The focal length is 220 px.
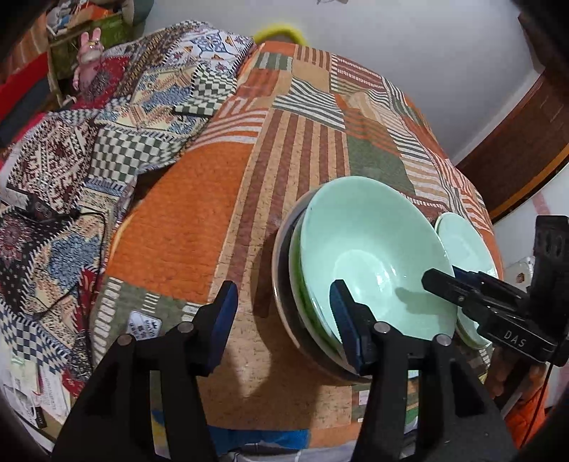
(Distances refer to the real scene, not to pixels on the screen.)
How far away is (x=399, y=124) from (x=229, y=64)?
0.46m

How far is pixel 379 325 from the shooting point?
0.07 meters

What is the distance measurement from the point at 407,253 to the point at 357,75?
679 millimetres

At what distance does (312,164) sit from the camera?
0.25 metres

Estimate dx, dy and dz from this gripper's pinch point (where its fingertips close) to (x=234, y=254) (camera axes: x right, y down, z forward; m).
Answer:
(-0.039, -0.015, 0.037)

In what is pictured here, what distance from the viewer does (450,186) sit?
0.36m

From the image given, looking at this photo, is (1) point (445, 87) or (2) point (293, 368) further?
(1) point (445, 87)

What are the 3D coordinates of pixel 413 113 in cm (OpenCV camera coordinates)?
(44.0, -40.1, 57.7)

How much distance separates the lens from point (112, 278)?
5.11 inches

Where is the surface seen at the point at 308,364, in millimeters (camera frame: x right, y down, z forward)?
(17, 95, 134)

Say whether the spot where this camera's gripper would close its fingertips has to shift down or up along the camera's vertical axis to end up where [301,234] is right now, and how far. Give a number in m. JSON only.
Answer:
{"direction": "up", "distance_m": 0.033}

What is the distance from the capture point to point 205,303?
141mm

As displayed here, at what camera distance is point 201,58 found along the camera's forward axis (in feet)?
1.21

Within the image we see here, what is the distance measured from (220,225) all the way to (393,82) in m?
1.74

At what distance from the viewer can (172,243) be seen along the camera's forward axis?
0.16m

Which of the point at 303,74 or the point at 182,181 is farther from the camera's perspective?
the point at 303,74

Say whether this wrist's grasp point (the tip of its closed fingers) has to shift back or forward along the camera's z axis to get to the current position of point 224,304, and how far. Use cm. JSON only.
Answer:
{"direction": "back", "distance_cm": 3.8}

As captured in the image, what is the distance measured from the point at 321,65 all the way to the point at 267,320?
2.296 ft

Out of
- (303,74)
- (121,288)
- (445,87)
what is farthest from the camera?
(445,87)

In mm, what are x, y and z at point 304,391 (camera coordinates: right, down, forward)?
(13, 114, 122)

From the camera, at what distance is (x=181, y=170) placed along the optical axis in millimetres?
212

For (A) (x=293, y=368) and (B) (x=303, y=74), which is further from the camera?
(B) (x=303, y=74)

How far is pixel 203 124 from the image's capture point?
33.1 centimetres

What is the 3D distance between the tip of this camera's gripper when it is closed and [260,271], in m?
0.04

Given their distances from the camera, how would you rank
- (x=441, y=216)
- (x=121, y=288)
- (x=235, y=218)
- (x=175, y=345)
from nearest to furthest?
(x=175, y=345) → (x=121, y=288) → (x=235, y=218) → (x=441, y=216)
